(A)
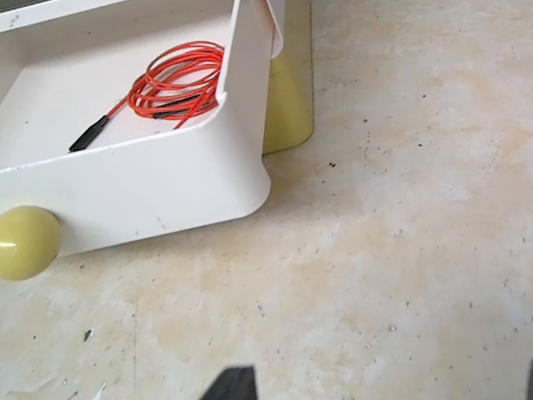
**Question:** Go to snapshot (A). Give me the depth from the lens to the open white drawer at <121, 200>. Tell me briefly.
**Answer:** Looks like 25.3 centimetres.

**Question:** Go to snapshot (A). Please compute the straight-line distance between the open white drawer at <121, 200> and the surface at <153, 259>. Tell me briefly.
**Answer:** Roughly 12.2 centimetres in a straight line.

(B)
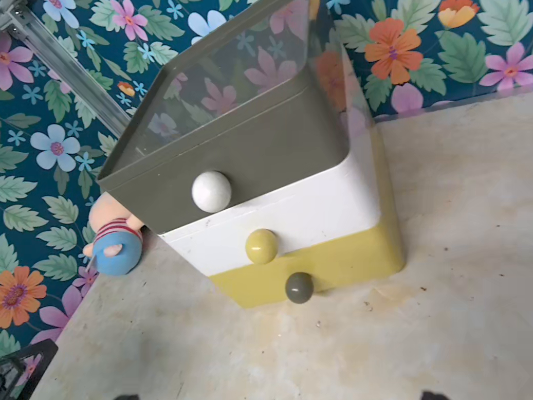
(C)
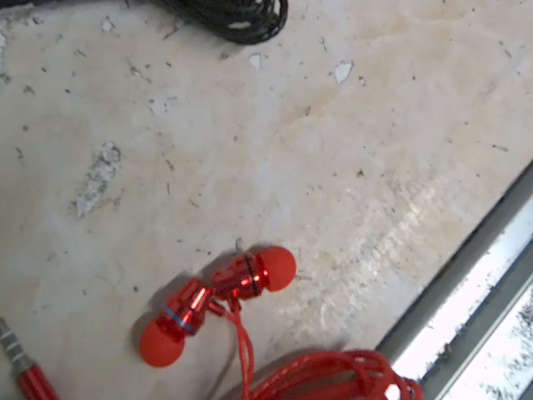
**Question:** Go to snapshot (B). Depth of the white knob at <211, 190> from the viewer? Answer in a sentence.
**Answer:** The depth is 25.2 centimetres.

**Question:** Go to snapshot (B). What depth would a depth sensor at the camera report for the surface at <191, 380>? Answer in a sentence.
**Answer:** It's roughly 38.6 centimetres from the lens.

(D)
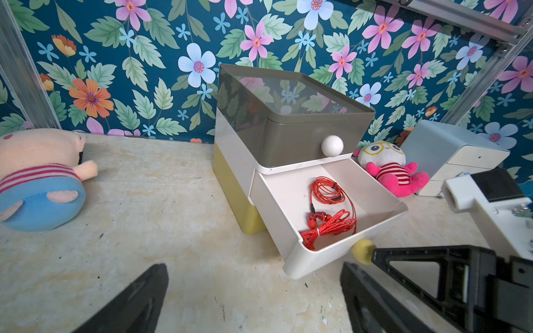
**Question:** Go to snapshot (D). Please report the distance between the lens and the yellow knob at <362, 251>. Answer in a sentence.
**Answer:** I'd say 22.5 centimetres.

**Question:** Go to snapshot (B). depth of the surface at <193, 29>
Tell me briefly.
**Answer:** 54.3 centimetres, roughly.

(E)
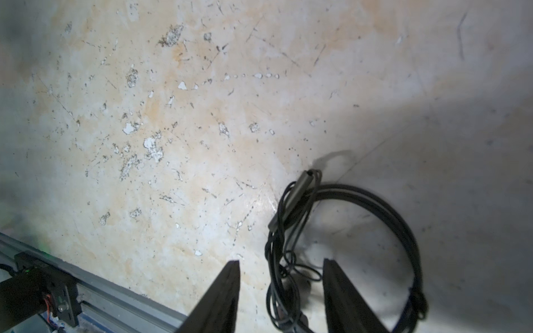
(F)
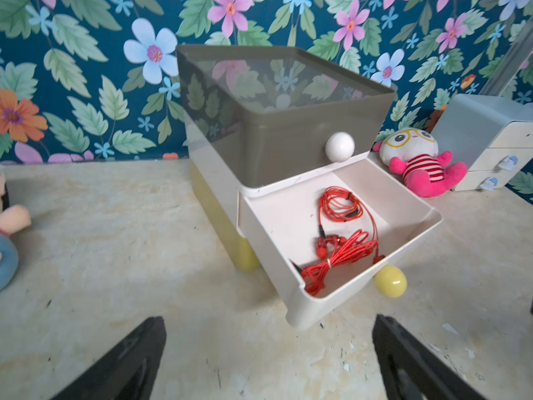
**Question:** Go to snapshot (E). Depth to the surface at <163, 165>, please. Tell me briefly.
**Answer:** 15.9 centimetres.

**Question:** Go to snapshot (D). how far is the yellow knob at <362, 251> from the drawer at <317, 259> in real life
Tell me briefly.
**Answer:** Straight line: 6.6 centimetres.

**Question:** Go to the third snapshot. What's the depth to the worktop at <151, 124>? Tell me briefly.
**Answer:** 13.1 centimetres from the camera.

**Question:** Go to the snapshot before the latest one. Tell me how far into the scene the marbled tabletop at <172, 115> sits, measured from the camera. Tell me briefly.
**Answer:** Close to 14.4 centimetres.

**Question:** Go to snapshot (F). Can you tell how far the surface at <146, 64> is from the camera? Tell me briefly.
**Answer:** Around 40.5 centimetres.

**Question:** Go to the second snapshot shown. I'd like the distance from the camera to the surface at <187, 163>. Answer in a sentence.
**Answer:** The surface at <187, 163> sits about 26.2 centimetres away.

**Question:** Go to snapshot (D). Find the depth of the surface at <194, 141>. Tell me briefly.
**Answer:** 55.0 centimetres from the camera.

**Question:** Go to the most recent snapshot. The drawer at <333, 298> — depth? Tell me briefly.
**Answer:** Close to 17.3 centimetres.

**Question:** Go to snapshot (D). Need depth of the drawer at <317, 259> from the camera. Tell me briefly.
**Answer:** Approximately 20.4 centimetres.

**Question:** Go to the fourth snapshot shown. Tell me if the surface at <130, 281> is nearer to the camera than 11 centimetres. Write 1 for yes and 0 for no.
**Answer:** 0

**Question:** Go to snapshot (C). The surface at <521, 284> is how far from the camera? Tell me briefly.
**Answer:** Maybe 14.8 centimetres.

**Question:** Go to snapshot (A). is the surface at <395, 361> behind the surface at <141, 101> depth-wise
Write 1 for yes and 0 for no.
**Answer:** 0

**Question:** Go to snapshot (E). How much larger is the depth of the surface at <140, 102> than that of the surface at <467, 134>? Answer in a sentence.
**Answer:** The gap is 8.5 centimetres.

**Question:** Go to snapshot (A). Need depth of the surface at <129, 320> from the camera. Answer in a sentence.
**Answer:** I'd estimate 34.8 centimetres.

